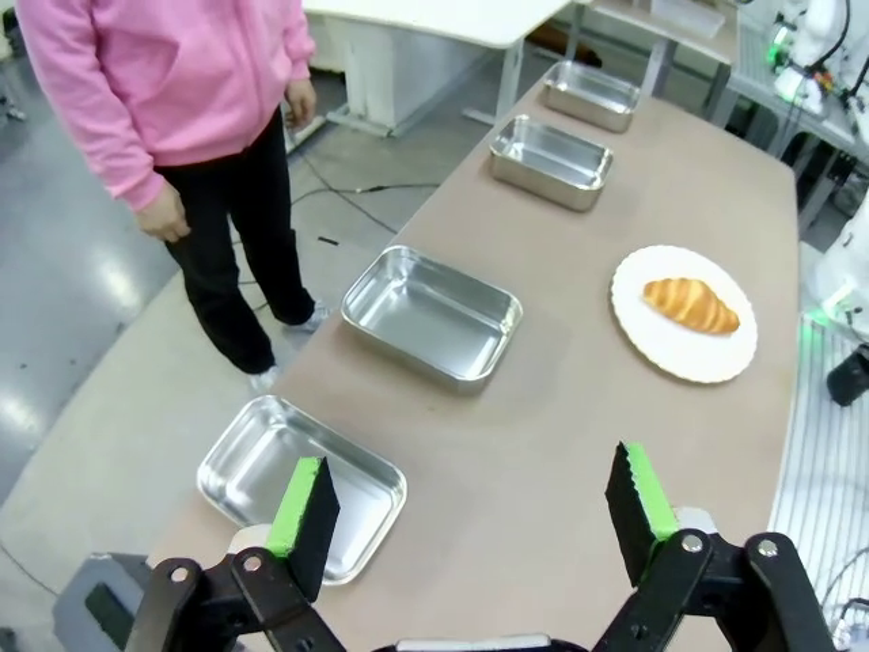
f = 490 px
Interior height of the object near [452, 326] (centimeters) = 5.2
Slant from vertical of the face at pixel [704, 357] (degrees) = 82
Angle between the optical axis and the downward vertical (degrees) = 34
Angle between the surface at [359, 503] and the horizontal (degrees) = 2
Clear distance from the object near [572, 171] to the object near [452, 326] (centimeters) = 22.1
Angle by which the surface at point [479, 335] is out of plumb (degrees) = 89
